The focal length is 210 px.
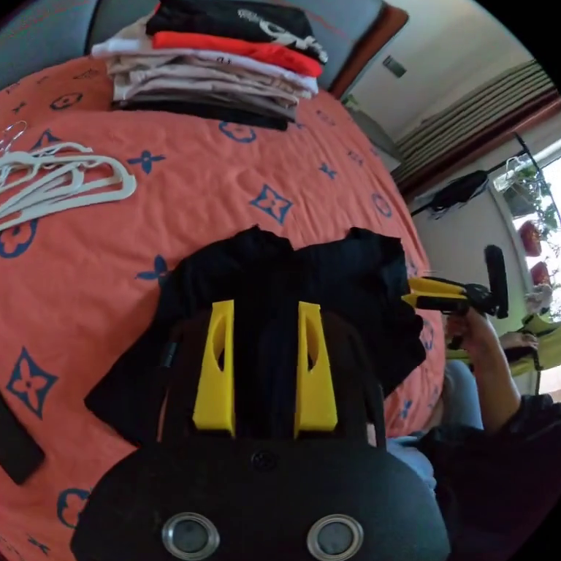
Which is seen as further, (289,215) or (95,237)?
(289,215)

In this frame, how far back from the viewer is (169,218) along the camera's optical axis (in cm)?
21.4

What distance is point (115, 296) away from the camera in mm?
158

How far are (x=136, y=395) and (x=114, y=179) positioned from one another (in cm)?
24.7

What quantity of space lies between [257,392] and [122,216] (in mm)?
246

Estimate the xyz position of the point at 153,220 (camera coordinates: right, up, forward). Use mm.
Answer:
(-142, 73, 202)

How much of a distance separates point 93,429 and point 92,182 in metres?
0.277

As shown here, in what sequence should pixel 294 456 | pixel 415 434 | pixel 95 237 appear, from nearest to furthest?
pixel 294 456
pixel 95 237
pixel 415 434

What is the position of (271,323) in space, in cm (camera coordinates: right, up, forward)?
(-0.9, -4.6, 21.7)

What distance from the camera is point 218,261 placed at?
213 mm

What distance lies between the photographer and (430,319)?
0.462 metres

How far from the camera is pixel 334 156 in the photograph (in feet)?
1.524

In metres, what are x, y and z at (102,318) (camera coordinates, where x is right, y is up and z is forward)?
(-0.167, -0.032, 0.145)

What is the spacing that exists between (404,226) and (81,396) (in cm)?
72.8

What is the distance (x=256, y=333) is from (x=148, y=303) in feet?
0.378

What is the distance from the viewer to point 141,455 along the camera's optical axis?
0.036 m

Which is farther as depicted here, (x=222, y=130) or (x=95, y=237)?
(x=222, y=130)

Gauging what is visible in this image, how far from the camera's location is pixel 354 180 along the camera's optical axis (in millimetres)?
467

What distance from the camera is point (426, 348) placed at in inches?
16.38

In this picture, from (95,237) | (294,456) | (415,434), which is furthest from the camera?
(415,434)

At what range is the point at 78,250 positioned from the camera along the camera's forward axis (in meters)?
0.146

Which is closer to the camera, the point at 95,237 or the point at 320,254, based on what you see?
the point at 95,237

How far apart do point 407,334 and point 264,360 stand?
290mm
